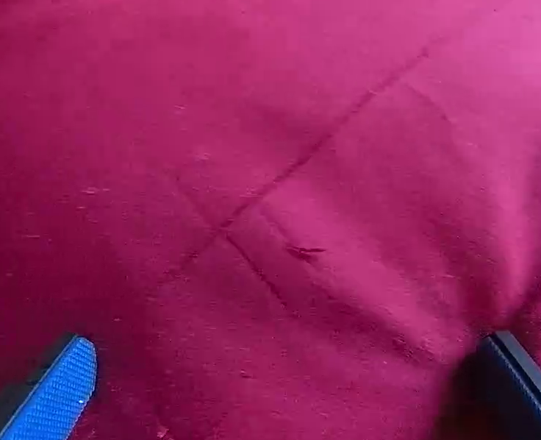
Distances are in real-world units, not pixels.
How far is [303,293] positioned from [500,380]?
5.3cm

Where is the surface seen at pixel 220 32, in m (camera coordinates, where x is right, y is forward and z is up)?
(-0.019, 0.156, 0.068)

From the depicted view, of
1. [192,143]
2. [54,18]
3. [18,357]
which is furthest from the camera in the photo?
[54,18]

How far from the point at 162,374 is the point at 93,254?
39mm

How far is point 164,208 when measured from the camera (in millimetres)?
122

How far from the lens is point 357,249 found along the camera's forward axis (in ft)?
0.381

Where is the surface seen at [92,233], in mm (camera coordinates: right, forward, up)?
(-50, 120, -4)

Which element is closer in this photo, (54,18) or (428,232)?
(428,232)

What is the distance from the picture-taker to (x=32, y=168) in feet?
0.428

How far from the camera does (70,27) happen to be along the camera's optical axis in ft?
0.540

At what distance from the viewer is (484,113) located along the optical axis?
5.23 inches

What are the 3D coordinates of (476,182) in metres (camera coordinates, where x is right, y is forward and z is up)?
(0.060, 0.122, 0.010)

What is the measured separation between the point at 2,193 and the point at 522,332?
15.8cm

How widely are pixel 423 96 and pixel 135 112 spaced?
0.306ft

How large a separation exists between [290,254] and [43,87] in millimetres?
112

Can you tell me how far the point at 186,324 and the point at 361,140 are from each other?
0.071 meters

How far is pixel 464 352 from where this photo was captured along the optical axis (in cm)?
10.4

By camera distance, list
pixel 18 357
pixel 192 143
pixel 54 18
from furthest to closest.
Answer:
pixel 54 18
pixel 192 143
pixel 18 357

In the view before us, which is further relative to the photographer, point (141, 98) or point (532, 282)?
point (141, 98)

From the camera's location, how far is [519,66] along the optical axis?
0.144 m

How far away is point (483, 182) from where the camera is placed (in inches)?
4.78

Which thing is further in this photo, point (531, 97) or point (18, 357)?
point (531, 97)

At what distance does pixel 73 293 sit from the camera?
0.379 feet
